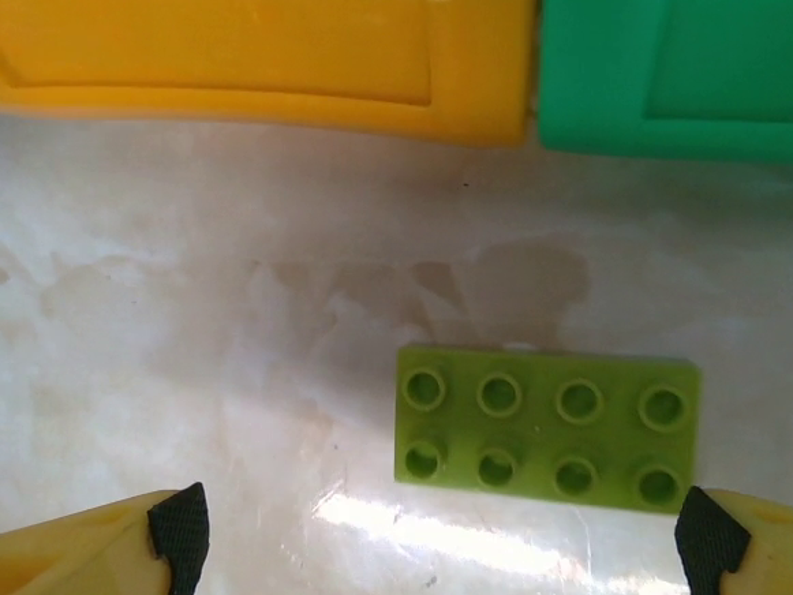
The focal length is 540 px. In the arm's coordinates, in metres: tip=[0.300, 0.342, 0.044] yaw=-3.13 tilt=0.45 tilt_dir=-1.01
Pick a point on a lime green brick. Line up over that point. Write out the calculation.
Lime green brick: at (546, 441)
Going straight down, the gripper lands at: (470, 463)
Error right in the image ~ 0.016 m
Error up in the image ~ 0.006 m
Image right, in the arm's axes = (cos(yaw), sin(yaw)) = (cos(-3.13), sin(-3.13)) = (-1.000, -0.012)
Image up, in the arm's axes = (-sin(yaw), cos(yaw)) = (0.012, -1.000)
Move = error right * image right + error up * image up = 0.016 * (-1.000, -0.012) + 0.006 * (0.012, -1.000) = (-0.016, -0.006) m
Target = tip + move = (0.300, 0.342) + (-0.016, -0.006) = (0.284, 0.336) m
Length of the move = sqrt((-0.016)**2 + (-0.006)**2) = 0.017 m
Lined up before moving (within 0.02 m)? 0.017 < 0.02, so yes
